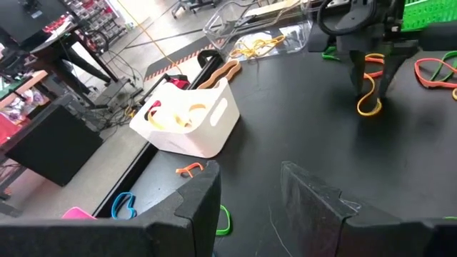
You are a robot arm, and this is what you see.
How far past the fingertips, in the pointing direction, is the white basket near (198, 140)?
25.8cm
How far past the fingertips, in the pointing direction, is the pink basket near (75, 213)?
21.1cm
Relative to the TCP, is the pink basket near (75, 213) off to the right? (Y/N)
N
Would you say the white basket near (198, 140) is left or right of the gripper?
left
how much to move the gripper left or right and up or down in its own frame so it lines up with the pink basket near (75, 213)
left: 26.7cm, down: 20.3cm
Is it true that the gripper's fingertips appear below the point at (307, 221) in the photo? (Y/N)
N
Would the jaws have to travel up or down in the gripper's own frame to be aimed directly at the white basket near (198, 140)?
down
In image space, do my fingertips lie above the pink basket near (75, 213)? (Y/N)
Y
